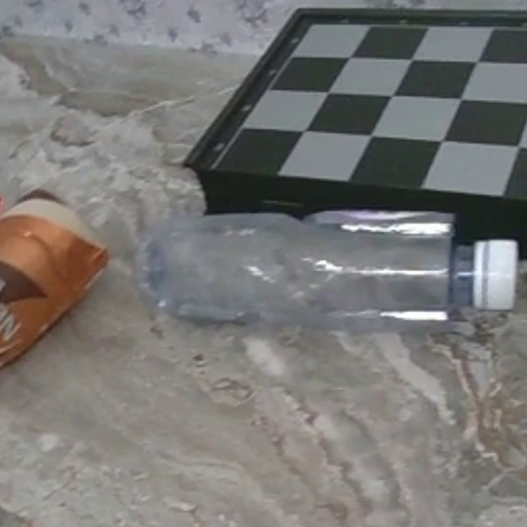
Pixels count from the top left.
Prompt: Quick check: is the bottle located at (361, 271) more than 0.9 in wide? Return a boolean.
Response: True

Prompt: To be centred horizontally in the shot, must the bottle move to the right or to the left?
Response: Left.

